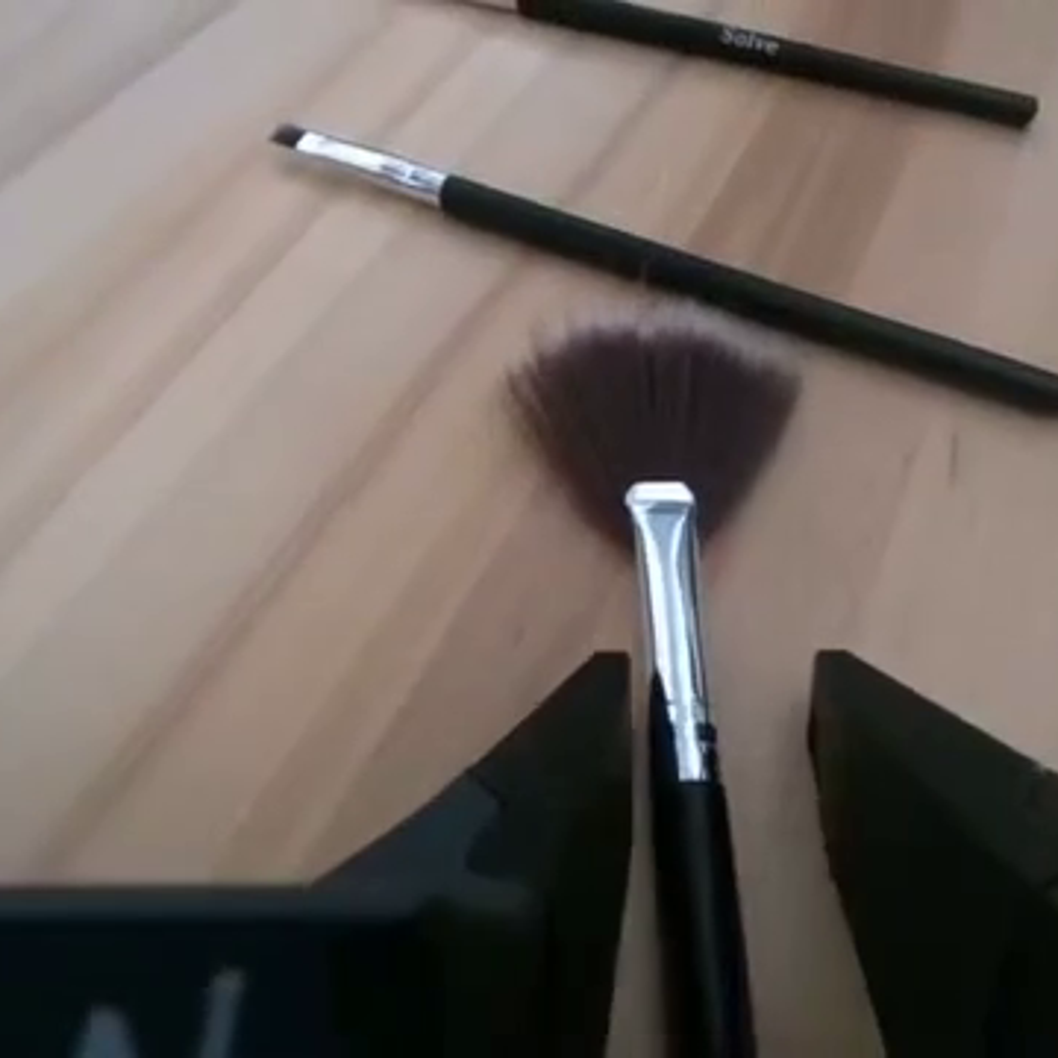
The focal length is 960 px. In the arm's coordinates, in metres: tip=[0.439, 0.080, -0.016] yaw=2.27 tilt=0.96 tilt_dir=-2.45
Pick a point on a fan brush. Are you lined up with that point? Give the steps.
Fan brush: at (662, 512)
Spot straight below the gripper: (727, 703)
Offset right in the picture ≈ -0.007 m
Offset up in the picture ≈ 0.015 m
Picture right, in the arm's axes = (cos(yaw), sin(yaw)) = (cos(2.27), sin(2.27)) = (-0.644, 0.765)
Picture up, in the arm's axes = (-sin(yaw), cos(yaw)) = (-0.765, -0.644)
Move = offset right × picture right + offset up × picture up = -0.007 × (-0.644, 0.765) + 0.015 × (-0.765, -0.644) = (-0.007, -0.015) m
New position = tip + move = (0.439, 0.080) + (-0.007, -0.015) = (0.432, 0.065) m
Distance to move = √((-0.007)² + (-0.015)²) = 0.017 m
Lined up (within 0.02 m)? 0.017 < 0.02, so yes
